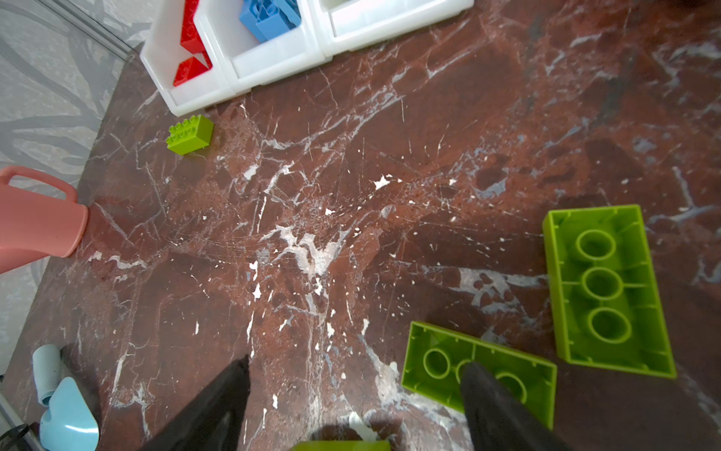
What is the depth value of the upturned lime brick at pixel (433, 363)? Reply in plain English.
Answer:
The z-distance from the camera to the upturned lime brick at pixel (433, 363) is 0.134 metres.
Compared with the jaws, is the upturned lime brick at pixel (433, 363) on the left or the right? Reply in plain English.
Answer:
To reach the upturned lime brick at pixel (433, 363), the hand has to go right.
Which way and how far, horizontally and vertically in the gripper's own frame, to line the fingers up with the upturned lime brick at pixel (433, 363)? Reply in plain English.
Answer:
The alignment correction needed for the upturned lime brick at pixel (433, 363) in the end effector's frame is 0.045 metres to the right and 0.033 metres down.
